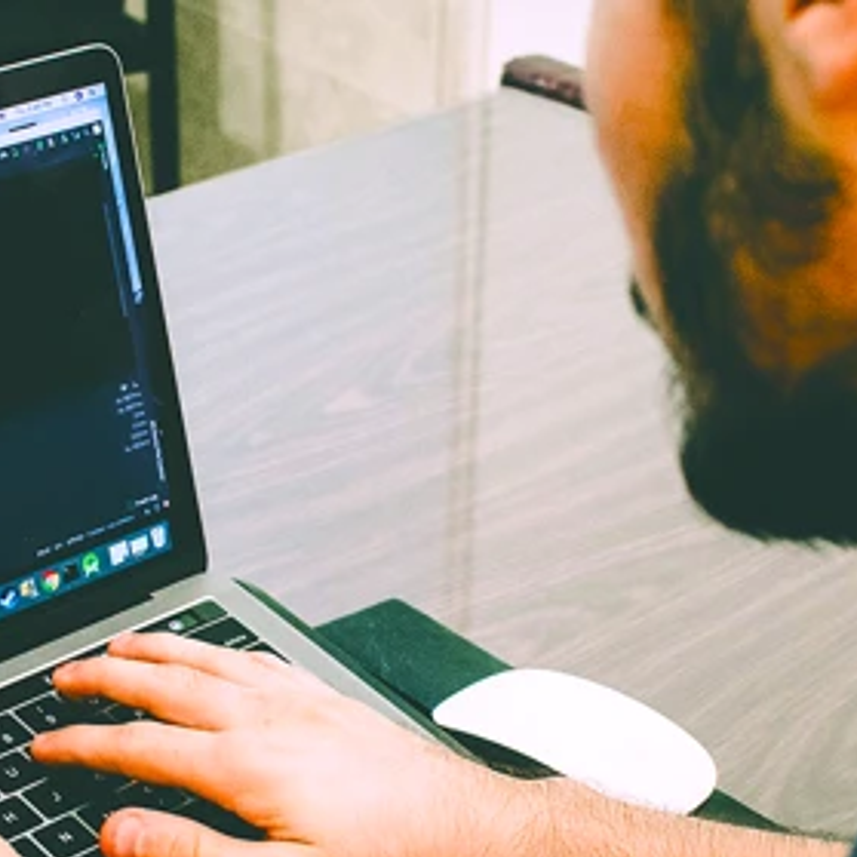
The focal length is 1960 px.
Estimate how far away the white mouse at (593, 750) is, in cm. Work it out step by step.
Edge pixels: (465, 687), (716, 790)
Actual span: about 13.9 cm
Span in pixels = sqrt((716 - 465)^2 + (790 - 687)^2) = 271 px
Distance from the camera = focal length * actual span / span in pixels = 1960 * 13.9 / 271 = 100.5 cm
